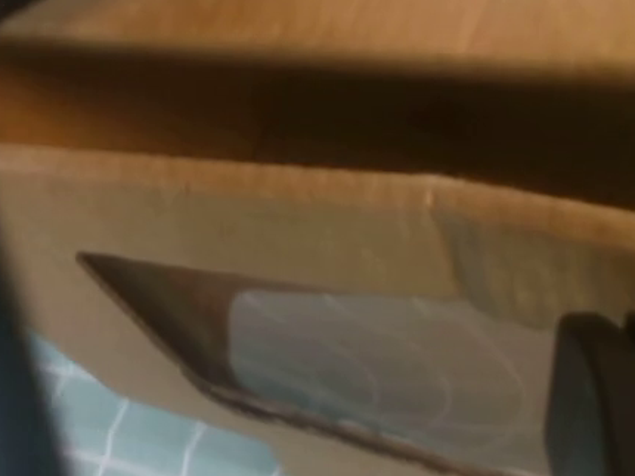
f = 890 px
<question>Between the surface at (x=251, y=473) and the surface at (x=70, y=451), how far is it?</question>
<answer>About 10.6 centimetres</answer>
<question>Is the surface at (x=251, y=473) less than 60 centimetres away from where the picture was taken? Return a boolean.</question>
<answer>True</answer>
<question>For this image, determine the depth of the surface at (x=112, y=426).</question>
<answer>About 46.5 centimetres</answer>
